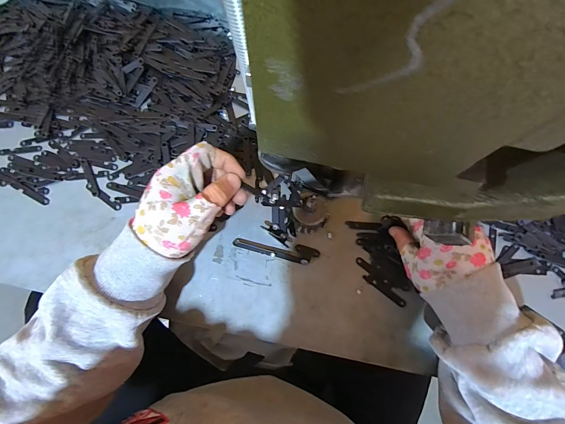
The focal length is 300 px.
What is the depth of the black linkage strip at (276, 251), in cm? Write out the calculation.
Endpoints: (233, 241), (310, 260)
Physical size ≈ 9.2 cm
Apparent size = √((310 − 233)² + (260 − 241)²) = 79 px
Distance = focal length × physical size ÷ apparent size = 300 × 9.2 ÷ 79 = 34.9 cm
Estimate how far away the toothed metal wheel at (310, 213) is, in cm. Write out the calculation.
Endpoints: (308, 193), (308, 233)
Physical size ≈ 4.7 cm
Apparent size = 233 − 193 = 40 px
Distance = focal length × physical size ÷ apparent size = 300 × 4.7 ÷ 40 = 35.2 cm
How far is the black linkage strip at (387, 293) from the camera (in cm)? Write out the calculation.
Endpoints: (365, 275), (406, 305)
Physical size ≈ 5.8 cm
Apparent size = √((406 − 365)² + (305 − 275)²) = 51 px
Distance = focal length × physical size ÷ apparent size = 300 × 5.8 ÷ 51 = 34.1 cm
